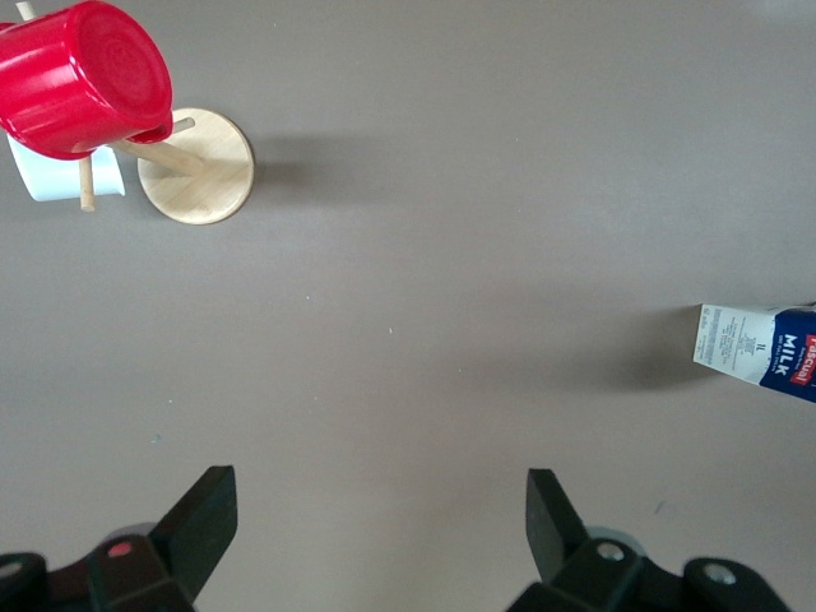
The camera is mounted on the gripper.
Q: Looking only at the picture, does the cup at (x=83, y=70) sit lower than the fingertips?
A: No.
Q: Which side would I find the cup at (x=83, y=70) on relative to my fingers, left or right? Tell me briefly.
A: Left, no doubt.
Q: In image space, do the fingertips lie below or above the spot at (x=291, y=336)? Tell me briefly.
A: In the image, the fingertips are below the spot at (x=291, y=336).
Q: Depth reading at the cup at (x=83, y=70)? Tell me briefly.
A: 251 mm.
